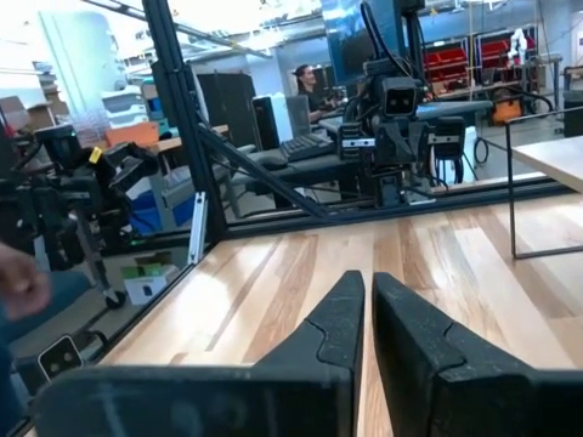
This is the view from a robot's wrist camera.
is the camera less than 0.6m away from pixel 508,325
Yes
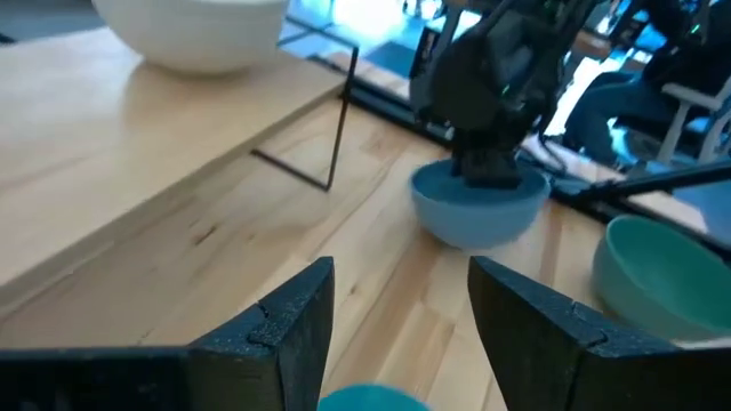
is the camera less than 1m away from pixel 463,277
Yes
